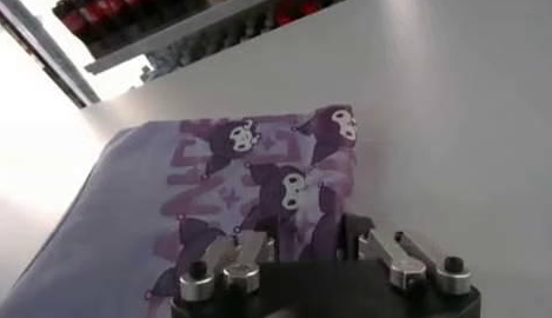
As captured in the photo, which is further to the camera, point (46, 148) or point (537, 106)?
point (46, 148)

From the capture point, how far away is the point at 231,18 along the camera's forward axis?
1277 mm

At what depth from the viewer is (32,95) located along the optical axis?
2270 mm

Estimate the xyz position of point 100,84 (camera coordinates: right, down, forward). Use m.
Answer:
(-0.911, -0.391, 2.085)

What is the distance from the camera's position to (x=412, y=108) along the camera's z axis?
0.28 m

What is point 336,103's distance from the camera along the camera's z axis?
1.078ft

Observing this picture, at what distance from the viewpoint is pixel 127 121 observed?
516mm

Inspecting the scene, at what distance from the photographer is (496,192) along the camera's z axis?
7.91 inches

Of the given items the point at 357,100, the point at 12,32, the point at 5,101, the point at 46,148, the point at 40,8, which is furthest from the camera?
the point at 5,101

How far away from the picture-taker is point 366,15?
414 mm

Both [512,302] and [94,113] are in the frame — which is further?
[94,113]

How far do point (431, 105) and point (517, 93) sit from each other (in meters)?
0.06

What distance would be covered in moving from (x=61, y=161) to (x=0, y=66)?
2078 mm

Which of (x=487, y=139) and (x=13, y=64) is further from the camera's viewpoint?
(x=13, y=64)

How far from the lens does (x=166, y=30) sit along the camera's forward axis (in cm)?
108.0

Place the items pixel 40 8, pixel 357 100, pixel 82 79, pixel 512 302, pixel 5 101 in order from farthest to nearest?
pixel 5 101, pixel 82 79, pixel 40 8, pixel 357 100, pixel 512 302

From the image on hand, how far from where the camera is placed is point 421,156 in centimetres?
24.3

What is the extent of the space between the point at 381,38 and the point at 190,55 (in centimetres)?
100.9

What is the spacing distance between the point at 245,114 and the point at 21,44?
1.00 metres

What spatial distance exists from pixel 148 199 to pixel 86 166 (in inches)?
9.26

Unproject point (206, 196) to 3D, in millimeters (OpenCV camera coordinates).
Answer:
(-46, 25, 268)

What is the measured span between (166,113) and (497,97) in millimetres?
361

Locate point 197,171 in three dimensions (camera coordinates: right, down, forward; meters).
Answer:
(-0.056, 0.009, 0.286)
